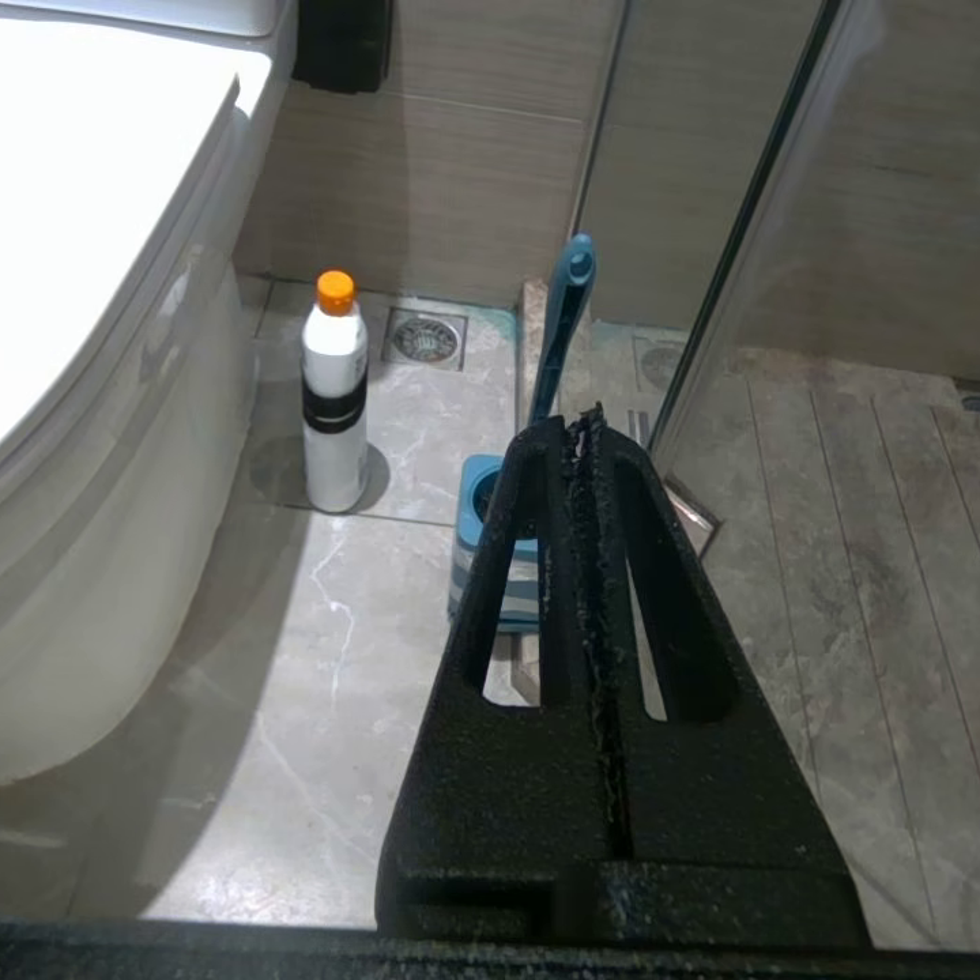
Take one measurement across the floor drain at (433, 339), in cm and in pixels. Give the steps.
Physical size ≈ 9.6 cm
Edge pixels: (388, 334), (463, 343)
Size in pixels = √((463 - 388)² + (343 - 334)²) = 76 px
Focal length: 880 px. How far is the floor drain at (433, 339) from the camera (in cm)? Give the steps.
Depth = focal length · physical size / size in pixels = 880 · 9.6 / 76 = 111.2 cm
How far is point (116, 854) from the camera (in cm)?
69.4
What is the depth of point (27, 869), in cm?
67.8
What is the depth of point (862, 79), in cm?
39.5
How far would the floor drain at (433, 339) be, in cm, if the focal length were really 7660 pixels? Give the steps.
Depth = focal length · physical size / size in pixels = 7660 · 9.6 / 76 = 967.6 cm
